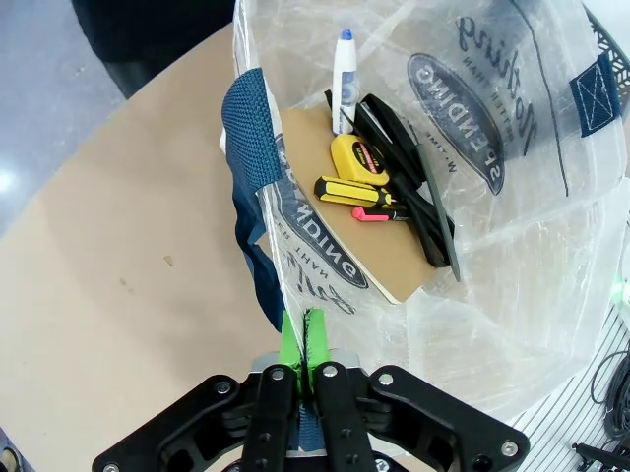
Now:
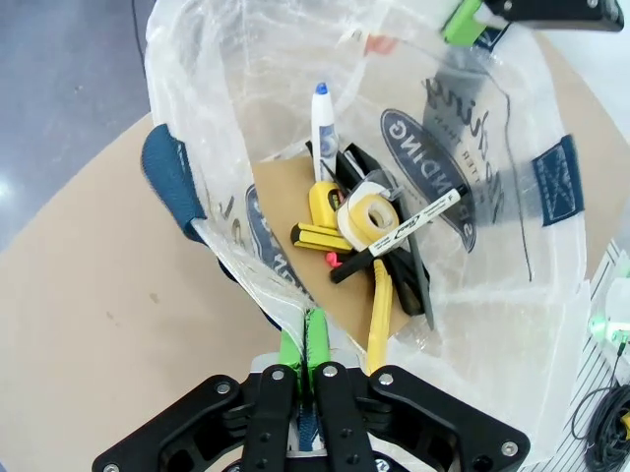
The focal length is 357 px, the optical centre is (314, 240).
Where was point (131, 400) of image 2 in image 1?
[147, 370]
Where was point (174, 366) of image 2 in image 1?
[192, 330]
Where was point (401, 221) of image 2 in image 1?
[422, 173]
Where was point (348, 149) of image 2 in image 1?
[365, 101]
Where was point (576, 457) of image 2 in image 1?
[595, 423]
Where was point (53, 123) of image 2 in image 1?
[55, 106]
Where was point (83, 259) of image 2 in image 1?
[93, 225]
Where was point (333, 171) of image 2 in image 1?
[352, 120]
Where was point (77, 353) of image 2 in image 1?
[89, 324]
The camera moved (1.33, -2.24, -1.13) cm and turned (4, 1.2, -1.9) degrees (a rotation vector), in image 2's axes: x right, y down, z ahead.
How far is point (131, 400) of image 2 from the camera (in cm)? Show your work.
Same point in image 1: (147, 370)
Lens distortion: too large to triangulate
Depth ≈ 32.9 cm
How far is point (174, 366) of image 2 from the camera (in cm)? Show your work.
Same point in image 1: (192, 330)
Lens distortion: too large to triangulate
Depth ≈ 34.5 cm
